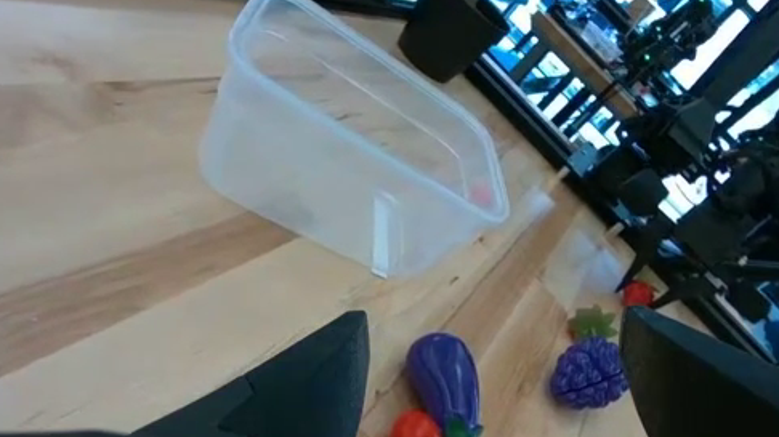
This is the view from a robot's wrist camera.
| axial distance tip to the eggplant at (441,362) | 14.4 centimetres. |
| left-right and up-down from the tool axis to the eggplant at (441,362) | Left: 1.2 centimetres / down: 10.2 centimetres. |
